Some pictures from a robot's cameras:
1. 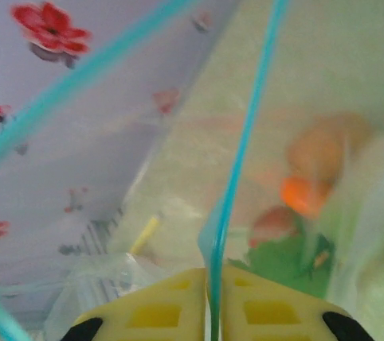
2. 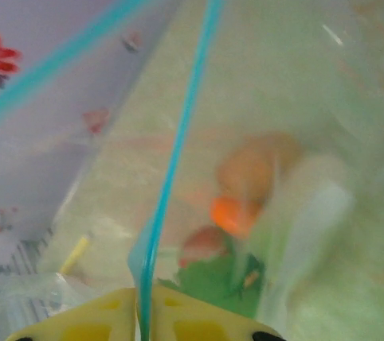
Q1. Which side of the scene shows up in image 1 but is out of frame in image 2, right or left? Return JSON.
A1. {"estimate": "left"}

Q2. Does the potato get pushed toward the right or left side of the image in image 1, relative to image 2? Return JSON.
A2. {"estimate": "right"}

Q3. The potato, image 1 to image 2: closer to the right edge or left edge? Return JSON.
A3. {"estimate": "left edge"}

